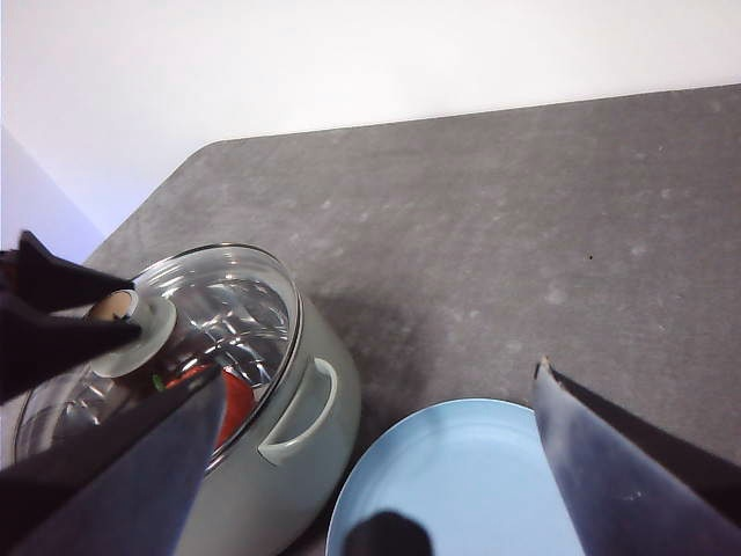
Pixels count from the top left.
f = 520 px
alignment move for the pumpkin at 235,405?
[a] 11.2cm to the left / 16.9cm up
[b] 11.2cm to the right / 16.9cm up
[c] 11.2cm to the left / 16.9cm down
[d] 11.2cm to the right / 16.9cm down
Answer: c
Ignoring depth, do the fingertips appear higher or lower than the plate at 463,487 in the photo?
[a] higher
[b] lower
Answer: a
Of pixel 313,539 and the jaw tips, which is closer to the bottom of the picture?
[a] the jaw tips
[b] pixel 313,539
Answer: b
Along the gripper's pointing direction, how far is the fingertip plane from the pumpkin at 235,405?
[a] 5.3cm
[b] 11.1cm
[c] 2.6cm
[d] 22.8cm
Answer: d
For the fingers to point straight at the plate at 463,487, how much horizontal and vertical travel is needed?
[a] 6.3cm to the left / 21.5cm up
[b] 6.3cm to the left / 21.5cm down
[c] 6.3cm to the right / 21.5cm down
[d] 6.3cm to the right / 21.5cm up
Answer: c
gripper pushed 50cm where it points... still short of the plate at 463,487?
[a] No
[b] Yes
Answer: a
